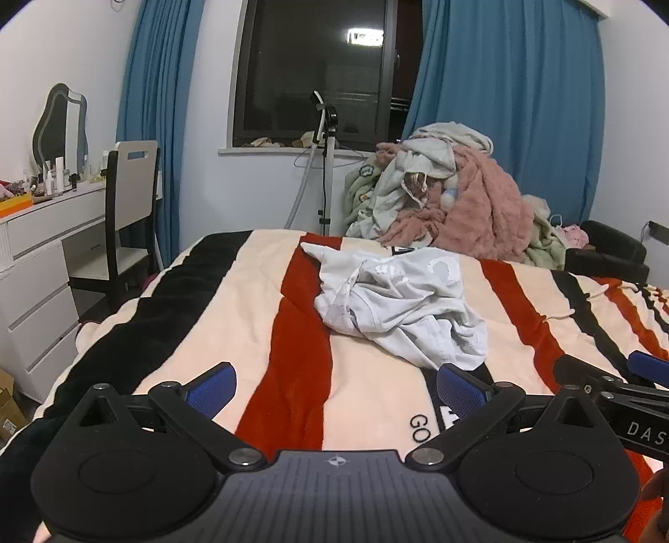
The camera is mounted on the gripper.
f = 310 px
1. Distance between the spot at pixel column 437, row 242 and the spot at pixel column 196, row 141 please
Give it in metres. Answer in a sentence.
That's roughly 1.44 meters.
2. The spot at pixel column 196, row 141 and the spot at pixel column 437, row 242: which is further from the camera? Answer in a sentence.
I'd go with the spot at pixel column 196, row 141.
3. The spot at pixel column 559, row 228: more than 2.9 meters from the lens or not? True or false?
false
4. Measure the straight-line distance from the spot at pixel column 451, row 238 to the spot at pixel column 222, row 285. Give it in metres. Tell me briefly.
0.90 meters
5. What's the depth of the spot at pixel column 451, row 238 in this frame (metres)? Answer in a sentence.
The depth is 1.10 meters.
